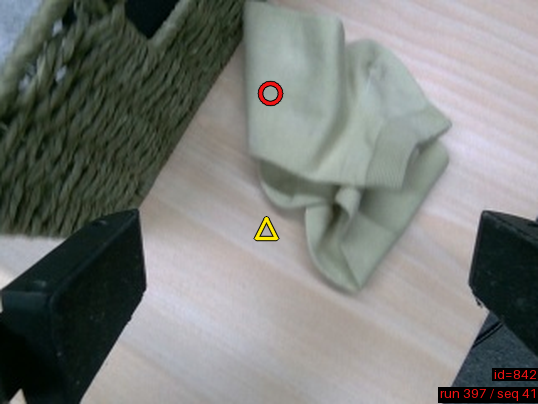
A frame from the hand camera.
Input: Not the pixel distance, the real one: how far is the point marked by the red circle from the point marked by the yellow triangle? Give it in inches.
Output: About 3.1 in
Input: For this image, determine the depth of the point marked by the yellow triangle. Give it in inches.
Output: About 8.3 in
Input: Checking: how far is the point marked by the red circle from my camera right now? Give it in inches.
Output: About 8.5 in
